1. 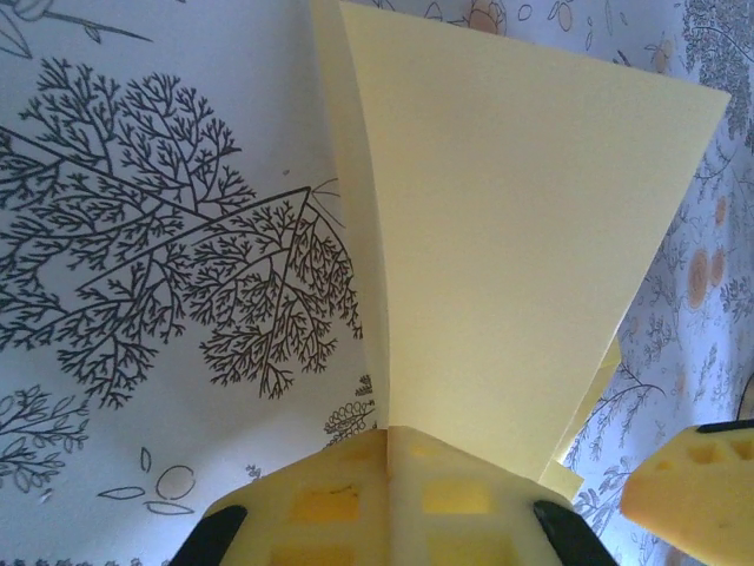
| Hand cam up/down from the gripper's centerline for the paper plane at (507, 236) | up |
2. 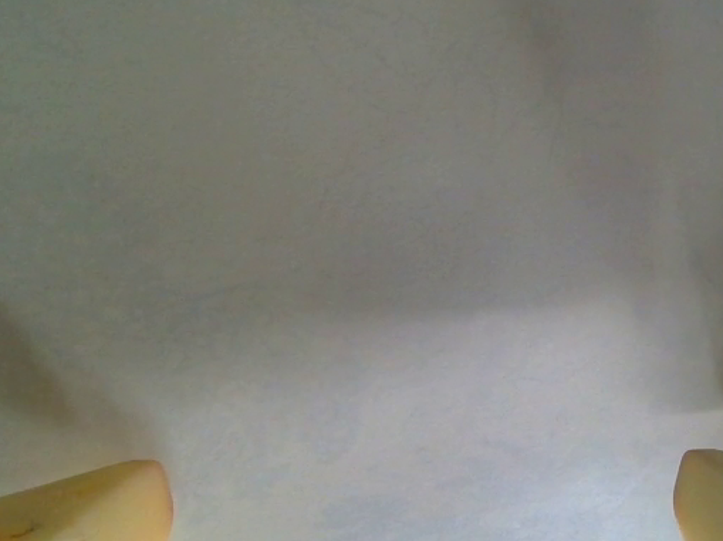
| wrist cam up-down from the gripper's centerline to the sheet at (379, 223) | up: 4 centimeters |
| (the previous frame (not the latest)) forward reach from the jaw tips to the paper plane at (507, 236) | 5 centimeters |
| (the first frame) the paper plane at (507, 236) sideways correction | right: 3 centimeters |
